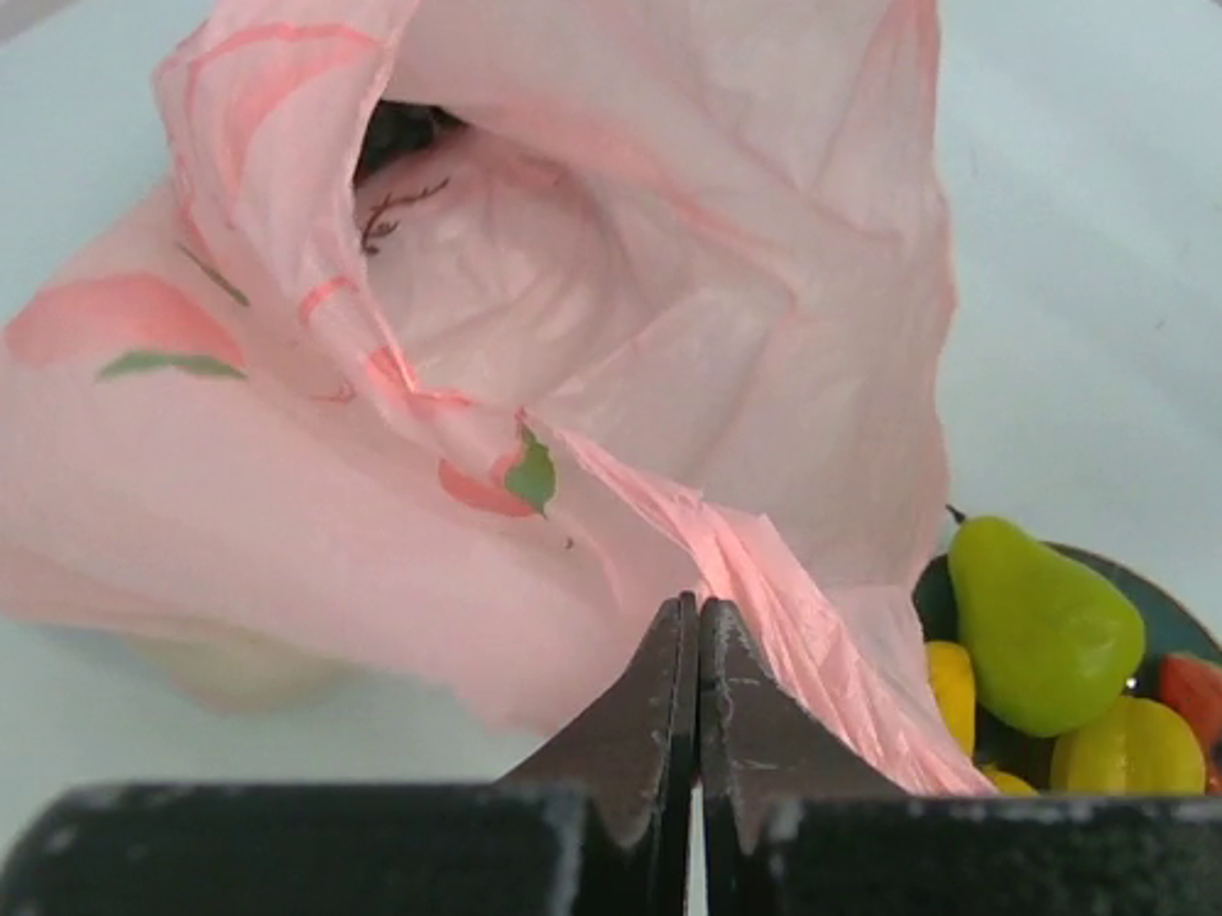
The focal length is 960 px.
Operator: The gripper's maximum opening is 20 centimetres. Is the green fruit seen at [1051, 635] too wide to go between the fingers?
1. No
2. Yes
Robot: 1
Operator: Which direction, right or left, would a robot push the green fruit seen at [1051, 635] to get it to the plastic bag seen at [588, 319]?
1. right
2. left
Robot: 2
